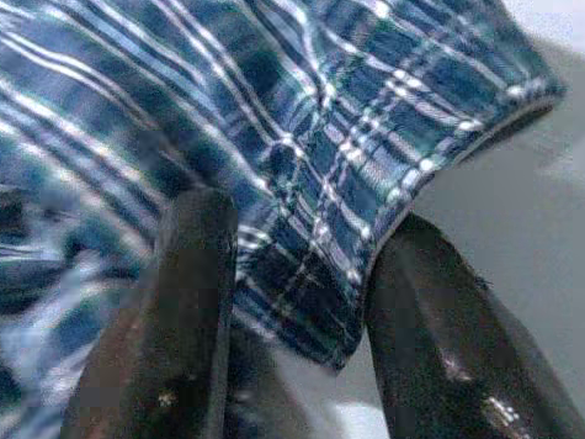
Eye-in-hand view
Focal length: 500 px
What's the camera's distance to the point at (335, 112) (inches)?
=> approx. 3.8 in
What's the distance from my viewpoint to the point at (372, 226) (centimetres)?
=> approx. 8.0 cm
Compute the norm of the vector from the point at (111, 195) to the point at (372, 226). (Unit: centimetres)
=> approx. 6.0 cm
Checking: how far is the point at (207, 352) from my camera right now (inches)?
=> approx. 2.4 in
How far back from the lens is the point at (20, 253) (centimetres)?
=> approx. 11.3 cm
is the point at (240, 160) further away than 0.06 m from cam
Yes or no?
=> yes
